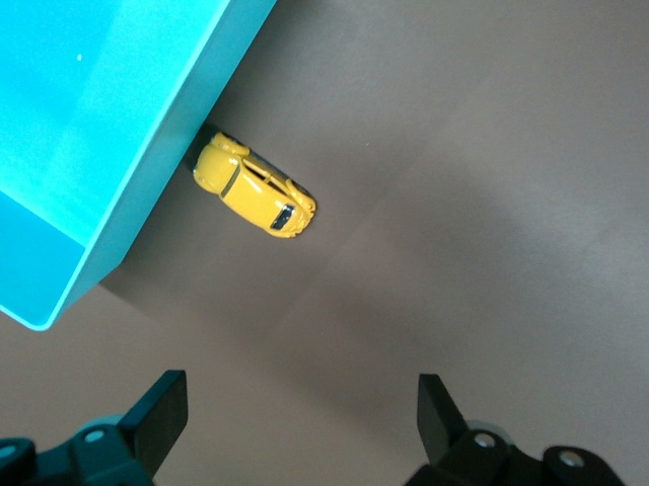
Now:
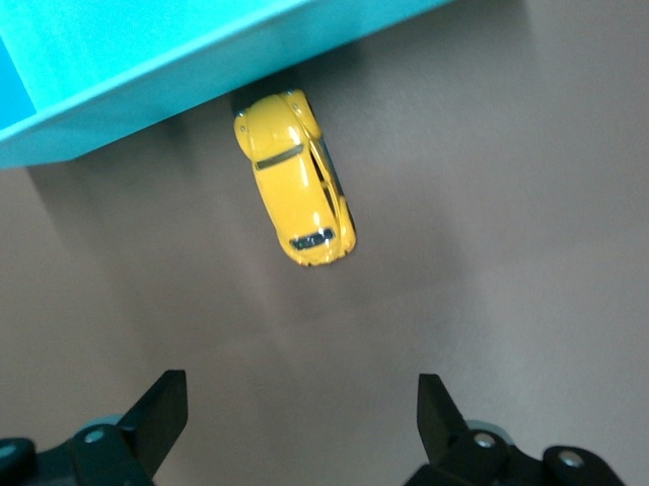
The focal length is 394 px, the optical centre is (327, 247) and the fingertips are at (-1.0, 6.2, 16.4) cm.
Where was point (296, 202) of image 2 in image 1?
[259, 200]
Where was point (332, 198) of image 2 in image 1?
[278, 186]
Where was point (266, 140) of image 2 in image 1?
[217, 177]
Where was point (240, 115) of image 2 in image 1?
[194, 171]
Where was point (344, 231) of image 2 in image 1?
[300, 200]
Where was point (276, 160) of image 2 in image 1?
[230, 185]
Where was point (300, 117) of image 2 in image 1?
[228, 149]
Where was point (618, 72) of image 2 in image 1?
out of view
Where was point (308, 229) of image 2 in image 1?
[276, 212]
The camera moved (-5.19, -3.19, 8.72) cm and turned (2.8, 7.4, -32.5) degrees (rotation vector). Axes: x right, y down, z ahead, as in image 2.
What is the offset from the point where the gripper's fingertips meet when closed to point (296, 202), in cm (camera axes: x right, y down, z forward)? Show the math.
In image 1: (259, 200)
Lens distortion: small
Without the rotation = (259, 200) rotated by (-2.8, -7.4, 32.5) degrees = (240, 174)
Parallax in x = 240 - 296 = -56 px
Pixels from centre = 240 - 327 = -87 px
Depth = (focal length * move right - pixels from centre * move ahead) / parallax = (394 * (-5.19) - (-87) * 8.72) / (-56) = (-2044.86 - (-758.64)) / (-56) = -1286.22 / (-56) = 23.0 cm
Right of the camera = (x - centre x) * depth / focal length = (296 - 327) * 23.0 / 394 = -1.8 cm
Down from the camera = (y - centre y) * depth / focal length = (202 - 247) * 23.0 / 394 = -2.6 cm
From the fingertips = (right, down, depth) - fingertips = (-1.8, -2.6, 23.0) - (-1.0, 6.2, 16.4) = (-0.8, -8.8, 6.6) cm
Between the fingers? no
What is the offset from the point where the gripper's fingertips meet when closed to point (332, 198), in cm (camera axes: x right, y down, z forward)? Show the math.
In image 1: (278, 186)
Lens distortion: small
Without the rotation = (278, 186) rotated by (-2.8, -7.4, 32.5) degrees = (265, 173)
Parallax in x = 265 - 332 = -67 px
Pixels from centre = 265 - 327 = -62 px
Depth = (focal length * move right - pixels from centre * move ahead) / parallax = (394 * (-5.19) - (-62) * 8.72) / (-67) = (-2044.86 - (-540.64)) / (-67) = -1504.22 / (-67) = 22.5 cm
Right of the camera = (x - centre x) * depth / focal length = (332 - 327) * 22.5 / 394 = 0.3 cm
Down from the camera = (y - centre y) * depth / focal length = (198 - 247) * 22.5 / 394 = -2.8 cm
From the fingertips = (right, down, depth) - fingertips = (0.3, -2.8, 22.5) - (-1.0, 6.2, 16.4) = (1.3, -9.0, 6.1) cm
Between the fingers? no
